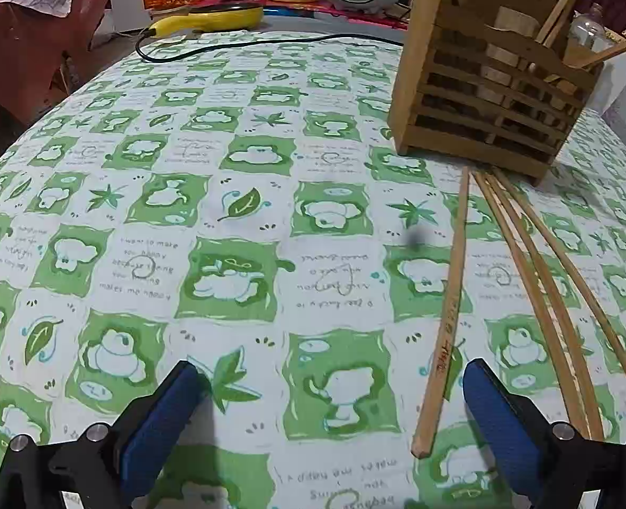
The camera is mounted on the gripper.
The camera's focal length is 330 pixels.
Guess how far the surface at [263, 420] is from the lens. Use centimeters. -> 10.4
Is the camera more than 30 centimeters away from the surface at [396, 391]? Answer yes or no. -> No.
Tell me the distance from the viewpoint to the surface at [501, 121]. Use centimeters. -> 19.8
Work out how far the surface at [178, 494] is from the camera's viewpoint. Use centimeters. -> 8.1
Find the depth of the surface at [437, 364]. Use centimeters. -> 12.6
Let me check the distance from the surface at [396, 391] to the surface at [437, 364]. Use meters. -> 0.023
